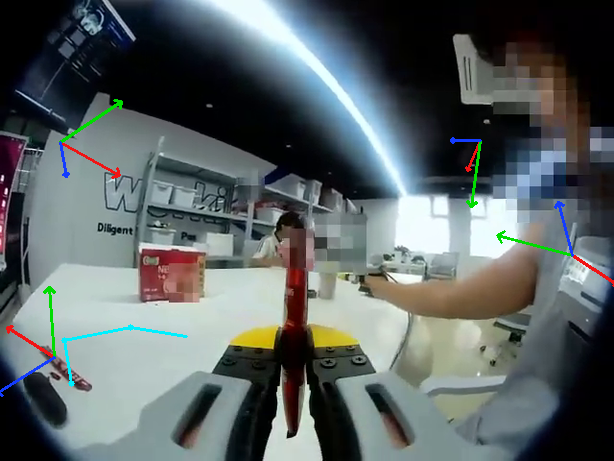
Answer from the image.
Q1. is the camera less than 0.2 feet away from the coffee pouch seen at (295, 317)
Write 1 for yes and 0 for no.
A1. 0

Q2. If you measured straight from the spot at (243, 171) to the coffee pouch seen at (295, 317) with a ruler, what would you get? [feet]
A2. 12.1

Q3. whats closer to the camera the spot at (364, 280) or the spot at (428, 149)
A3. spot at (364, 280)

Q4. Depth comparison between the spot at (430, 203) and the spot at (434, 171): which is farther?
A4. spot at (430, 203)

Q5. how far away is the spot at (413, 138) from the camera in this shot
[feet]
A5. 8.9

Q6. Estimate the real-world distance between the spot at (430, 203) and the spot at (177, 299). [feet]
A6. 19.3

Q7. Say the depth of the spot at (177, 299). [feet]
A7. 1.9

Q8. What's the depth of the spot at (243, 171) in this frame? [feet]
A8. 11.3

